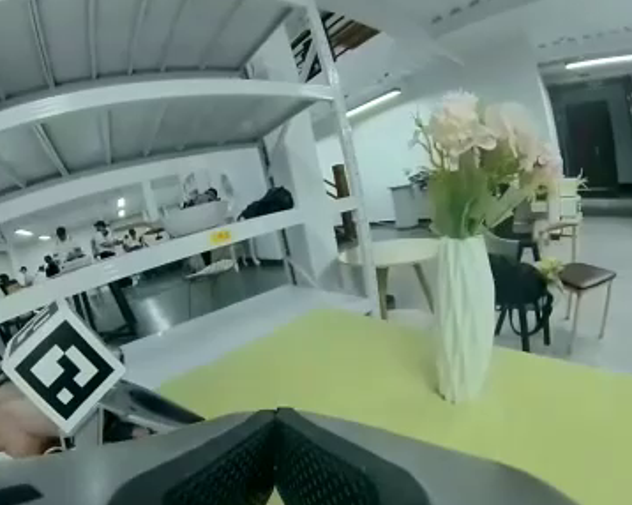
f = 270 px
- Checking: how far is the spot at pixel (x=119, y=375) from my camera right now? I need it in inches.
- 5.8 in.
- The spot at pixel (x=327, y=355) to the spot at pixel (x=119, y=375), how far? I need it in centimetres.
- Straight line: 40.0 cm.
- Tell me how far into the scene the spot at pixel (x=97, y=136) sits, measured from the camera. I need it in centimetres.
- Somewhere near 66.5 cm.
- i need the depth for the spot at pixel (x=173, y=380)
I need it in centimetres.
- 45.8 cm.
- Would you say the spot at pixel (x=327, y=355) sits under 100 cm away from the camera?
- Yes.
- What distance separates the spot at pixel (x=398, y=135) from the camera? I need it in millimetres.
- Close to 4613 mm.
